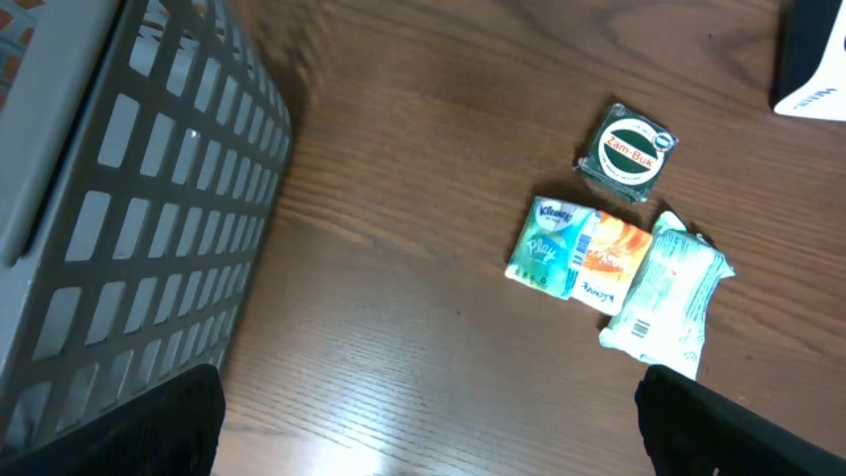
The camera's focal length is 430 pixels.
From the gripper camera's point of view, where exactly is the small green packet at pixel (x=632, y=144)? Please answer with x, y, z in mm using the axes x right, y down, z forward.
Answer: (173, -78, 358)
